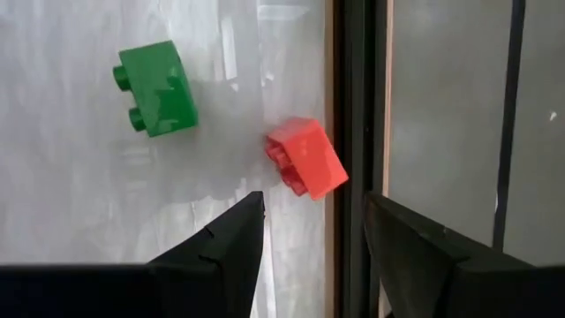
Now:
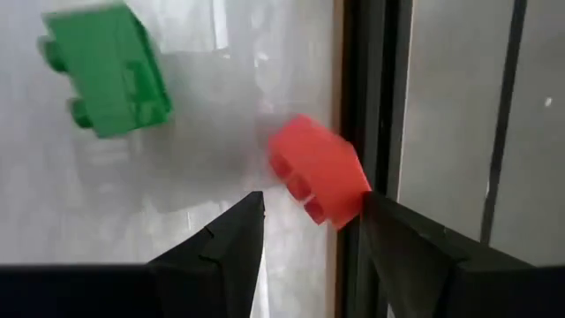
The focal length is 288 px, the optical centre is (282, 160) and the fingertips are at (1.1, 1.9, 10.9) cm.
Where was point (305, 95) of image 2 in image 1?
[303, 107]
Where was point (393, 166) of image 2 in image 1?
[377, 165]
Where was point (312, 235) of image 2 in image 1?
[311, 225]
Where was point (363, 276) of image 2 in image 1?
[357, 263]
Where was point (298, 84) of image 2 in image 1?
[297, 98]
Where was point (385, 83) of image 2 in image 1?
[367, 96]
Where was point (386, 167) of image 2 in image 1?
[371, 166]
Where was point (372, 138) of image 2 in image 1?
[359, 141]
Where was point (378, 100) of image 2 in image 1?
[362, 109]
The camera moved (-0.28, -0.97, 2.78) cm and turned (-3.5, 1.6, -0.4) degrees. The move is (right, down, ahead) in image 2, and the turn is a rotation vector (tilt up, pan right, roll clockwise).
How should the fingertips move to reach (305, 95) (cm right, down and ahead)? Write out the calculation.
In image 1: (303, 107)
Lens distortion: small
With the camera's turn undone = (303, 107) rotated by (3.5, -1.6, 0.4) degrees = (296, 89)
Disparity in x = 296 - 305 = -9 px, too small to triangulate
Depth by eye ~ 12.7 cm
Right of the camera = (x - centre x) * depth / focal length = (305 - 282) * 12.7 / 288 = 1.0 cm
Down from the camera = (y - centre y) * depth / focal length = (95 - 160) * 12.7 / 288 = -2.9 cm
Offset = (right, down, depth) - fingertips = (1.0, -2.9, 12.7) - (1.1, 1.9, 10.9) = (-0.1, -4.8, 1.8) cm
Between the fingers? no
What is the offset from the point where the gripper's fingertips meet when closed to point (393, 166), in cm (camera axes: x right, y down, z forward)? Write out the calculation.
In image 1: (377, 165)
Lens distortion: small
With the camera's turn undone = (377, 165) rotated by (3.5, -1.6, 0.4) degrees = (368, 148)
Disparity in x = 368 - 393 = -25 px
Pixels from centre = 368 - 282 = 86 px
Depth = (focal length * move right - pixels from centre * move ahead) / disparity = (288 * (-0.28) - 86 * 2.78) / (-25) = (-80.64 - 239.08) / (-25) = -319.72 / (-25) = 12.8 cm
Right of the camera = (x - centre x) * depth / focal length = (393 - 282) * 12.8 / 288 = 4.9 cm
Down from the camera = (y - centre y) * depth / focal length = (166 - 160) * 12.8 / 288 = 0.3 cm
Offset = (right, down, depth) - fingertips = (4.9, 0.3, 12.8) - (1.1, 1.9, 10.9) = (3.8, -1.6, 1.9) cm
Between the fingers? no
